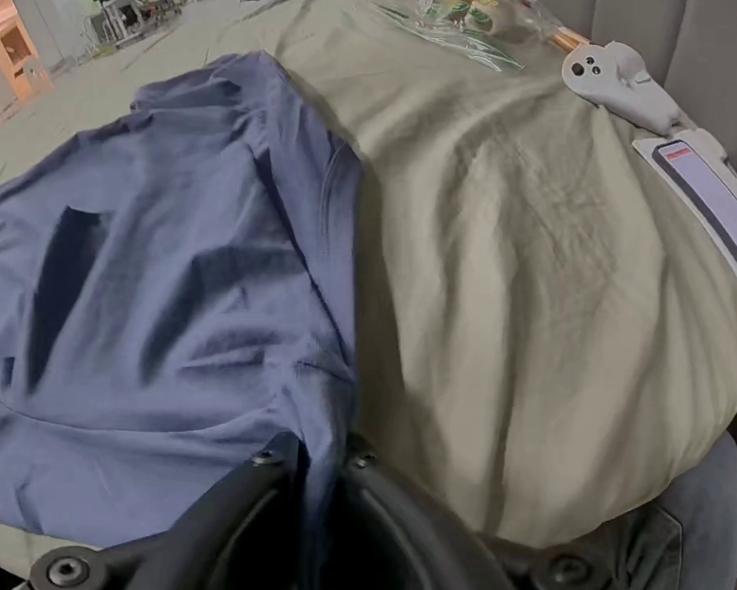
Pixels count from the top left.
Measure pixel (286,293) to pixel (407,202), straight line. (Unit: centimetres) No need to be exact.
8 cm
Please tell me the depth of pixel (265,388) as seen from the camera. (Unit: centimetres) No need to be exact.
12 cm
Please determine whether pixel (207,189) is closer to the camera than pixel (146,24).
yes
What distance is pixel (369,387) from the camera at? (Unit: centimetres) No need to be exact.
13 cm
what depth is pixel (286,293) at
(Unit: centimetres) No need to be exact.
15 cm
